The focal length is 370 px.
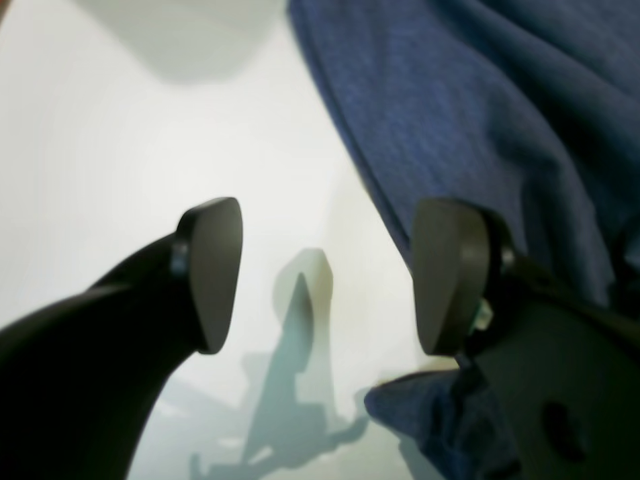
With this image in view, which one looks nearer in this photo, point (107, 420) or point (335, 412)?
point (107, 420)

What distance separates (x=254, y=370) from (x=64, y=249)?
112 millimetres

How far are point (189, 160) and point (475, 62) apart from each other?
16.5 cm

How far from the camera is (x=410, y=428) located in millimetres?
170

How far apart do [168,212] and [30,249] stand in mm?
69

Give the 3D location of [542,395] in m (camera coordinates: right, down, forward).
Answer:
(0.042, 0.030, 0.066)

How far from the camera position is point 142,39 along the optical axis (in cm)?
20.4

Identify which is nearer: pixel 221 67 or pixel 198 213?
pixel 198 213

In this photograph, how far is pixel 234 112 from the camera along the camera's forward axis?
19.8 centimetres

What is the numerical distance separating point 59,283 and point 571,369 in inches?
8.31

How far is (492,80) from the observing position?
19.8 cm

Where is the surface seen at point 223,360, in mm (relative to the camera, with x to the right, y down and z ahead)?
(-47, 59, 179)

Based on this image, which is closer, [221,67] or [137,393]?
[137,393]

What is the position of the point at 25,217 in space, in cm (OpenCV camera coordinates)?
(-14.7, -1.1, 19.0)

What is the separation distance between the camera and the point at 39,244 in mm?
188

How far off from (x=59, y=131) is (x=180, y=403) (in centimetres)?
15.2

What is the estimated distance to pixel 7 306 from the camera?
183mm

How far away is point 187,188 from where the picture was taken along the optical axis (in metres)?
0.192

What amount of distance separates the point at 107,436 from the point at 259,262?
0.122 metres

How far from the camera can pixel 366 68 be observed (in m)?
0.203

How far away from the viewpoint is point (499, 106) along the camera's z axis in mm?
194
